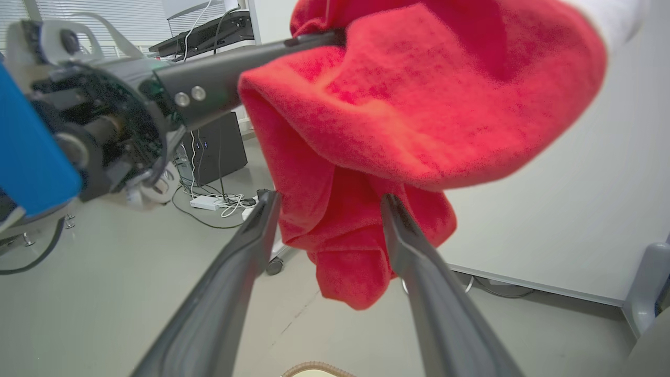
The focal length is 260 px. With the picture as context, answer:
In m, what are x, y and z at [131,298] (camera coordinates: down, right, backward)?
(0.389, -0.703, -0.871)

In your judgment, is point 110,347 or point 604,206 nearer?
point 604,206

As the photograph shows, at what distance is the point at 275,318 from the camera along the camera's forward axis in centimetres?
72.5

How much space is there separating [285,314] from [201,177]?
1.429 m

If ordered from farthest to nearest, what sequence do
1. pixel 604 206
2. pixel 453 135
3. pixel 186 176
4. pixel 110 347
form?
pixel 186 176 > pixel 110 347 > pixel 604 206 > pixel 453 135

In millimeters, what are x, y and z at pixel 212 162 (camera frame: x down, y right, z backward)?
(-190, -908, -1925)

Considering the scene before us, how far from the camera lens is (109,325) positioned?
30.15 inches

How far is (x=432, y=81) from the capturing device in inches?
3.19

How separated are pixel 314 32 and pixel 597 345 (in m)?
0.852

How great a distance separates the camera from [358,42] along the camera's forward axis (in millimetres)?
83

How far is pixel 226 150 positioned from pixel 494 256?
195.9 cm

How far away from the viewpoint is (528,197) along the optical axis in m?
0.567

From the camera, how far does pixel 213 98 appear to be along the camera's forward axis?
9.1 cm

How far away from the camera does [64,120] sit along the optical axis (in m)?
0.067

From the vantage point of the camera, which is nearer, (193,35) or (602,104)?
(602,104)

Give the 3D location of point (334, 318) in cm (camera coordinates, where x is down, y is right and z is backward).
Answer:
(36.0, 0.6, -70.2)

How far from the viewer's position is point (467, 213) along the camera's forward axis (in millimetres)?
652

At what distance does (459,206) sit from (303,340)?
528mm

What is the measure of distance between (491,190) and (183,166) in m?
1.805

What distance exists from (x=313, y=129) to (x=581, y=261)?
0.775 m

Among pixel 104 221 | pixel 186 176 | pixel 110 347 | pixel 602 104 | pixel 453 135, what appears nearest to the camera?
pixel 453 135

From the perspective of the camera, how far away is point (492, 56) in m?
0.079

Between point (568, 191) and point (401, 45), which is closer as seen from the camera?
point (401, 45)
